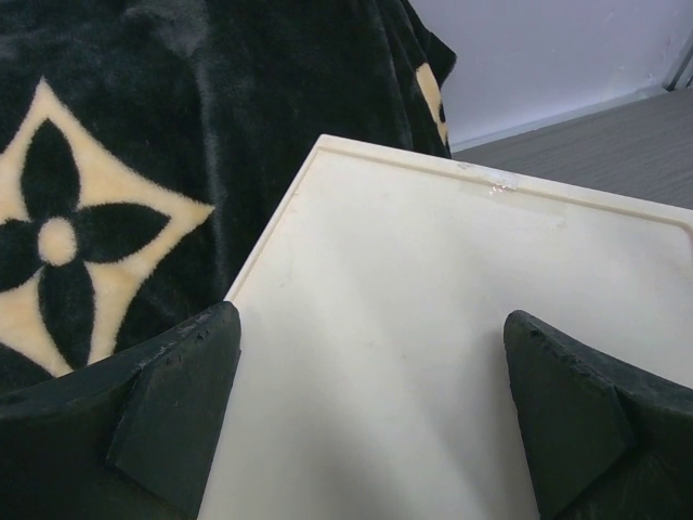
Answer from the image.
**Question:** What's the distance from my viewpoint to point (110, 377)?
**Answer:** 89 millimetres

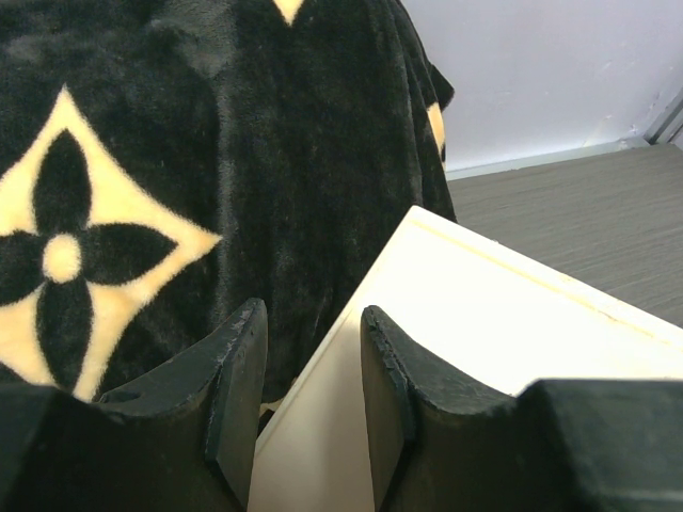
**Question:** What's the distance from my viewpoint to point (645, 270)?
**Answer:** 544 millimetres

